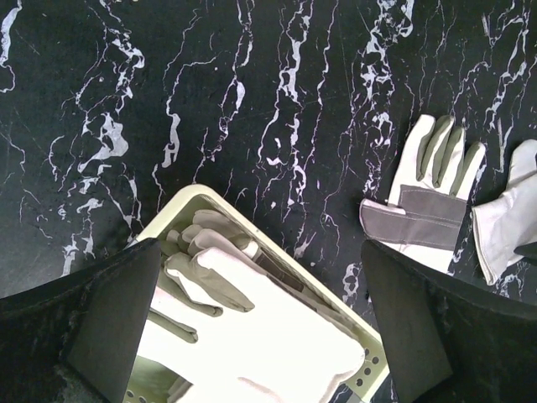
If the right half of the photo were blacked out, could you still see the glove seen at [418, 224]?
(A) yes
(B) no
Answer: B
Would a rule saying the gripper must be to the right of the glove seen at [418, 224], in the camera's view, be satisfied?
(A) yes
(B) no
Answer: B
